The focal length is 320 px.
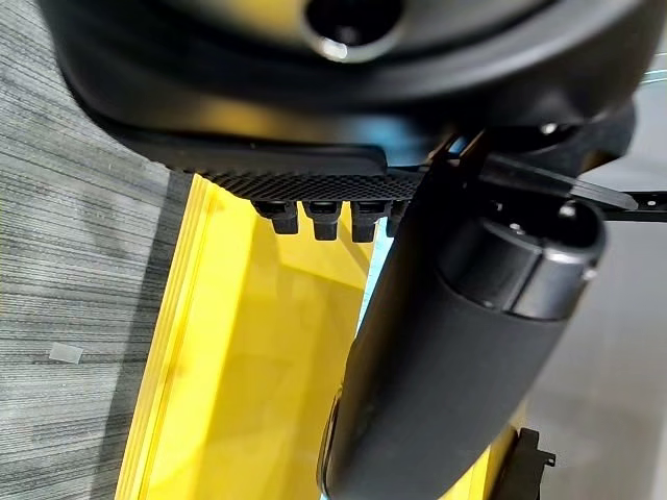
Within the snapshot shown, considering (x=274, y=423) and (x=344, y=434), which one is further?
(x=274, y=423)

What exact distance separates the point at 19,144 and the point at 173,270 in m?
0.26

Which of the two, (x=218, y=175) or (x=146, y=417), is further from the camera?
(x=146, y=417)

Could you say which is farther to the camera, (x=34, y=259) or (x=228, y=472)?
(x=228, y=472)

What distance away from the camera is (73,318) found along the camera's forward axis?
477 millimetres

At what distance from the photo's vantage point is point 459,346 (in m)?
0.06

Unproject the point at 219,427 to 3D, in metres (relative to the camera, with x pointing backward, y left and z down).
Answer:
(-0.493, 0.203, 0.257)

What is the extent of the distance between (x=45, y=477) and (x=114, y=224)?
40.0cm

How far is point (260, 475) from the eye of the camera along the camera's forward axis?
0.56 meters

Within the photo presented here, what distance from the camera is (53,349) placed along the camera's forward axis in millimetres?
464

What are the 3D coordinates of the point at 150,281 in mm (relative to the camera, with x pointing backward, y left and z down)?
(-548, 345, 33)

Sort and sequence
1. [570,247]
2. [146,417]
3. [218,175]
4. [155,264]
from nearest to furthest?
[570,247]
[218,175]
[146,417]
[155,264]

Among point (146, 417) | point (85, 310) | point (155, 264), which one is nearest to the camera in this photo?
point (146, 417)

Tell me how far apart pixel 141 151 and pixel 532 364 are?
0.09 m

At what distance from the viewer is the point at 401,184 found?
0.09 meters

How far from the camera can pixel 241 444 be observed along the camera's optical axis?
0.53 m

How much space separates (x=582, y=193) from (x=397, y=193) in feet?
2.01

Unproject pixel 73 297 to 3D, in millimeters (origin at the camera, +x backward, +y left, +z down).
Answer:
(-476, 417, 52)

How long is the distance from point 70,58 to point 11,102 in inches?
22.51

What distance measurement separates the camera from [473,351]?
0.06 metres

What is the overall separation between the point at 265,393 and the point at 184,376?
15.5 centimetres

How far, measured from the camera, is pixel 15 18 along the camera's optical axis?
15.73 inches

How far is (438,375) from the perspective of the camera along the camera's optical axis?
6.7cm
